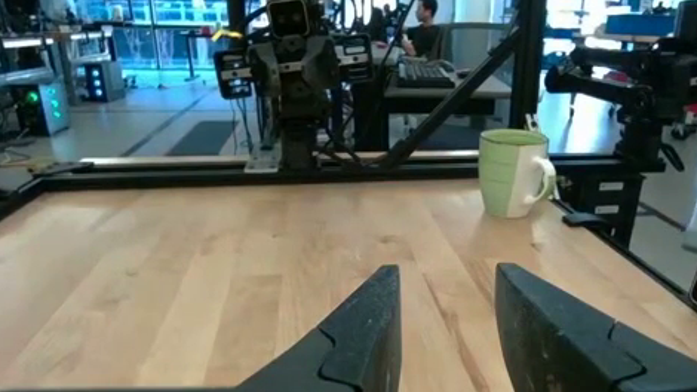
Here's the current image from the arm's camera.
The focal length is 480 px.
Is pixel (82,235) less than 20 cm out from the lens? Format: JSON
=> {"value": false}
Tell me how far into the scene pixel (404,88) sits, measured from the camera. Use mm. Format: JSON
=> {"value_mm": 1443}
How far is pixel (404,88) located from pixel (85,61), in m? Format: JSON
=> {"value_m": 4.785}
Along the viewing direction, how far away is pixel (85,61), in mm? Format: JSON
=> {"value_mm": 5161}
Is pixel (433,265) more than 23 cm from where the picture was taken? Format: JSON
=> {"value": true}
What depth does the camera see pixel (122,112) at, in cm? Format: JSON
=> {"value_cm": 531.9}
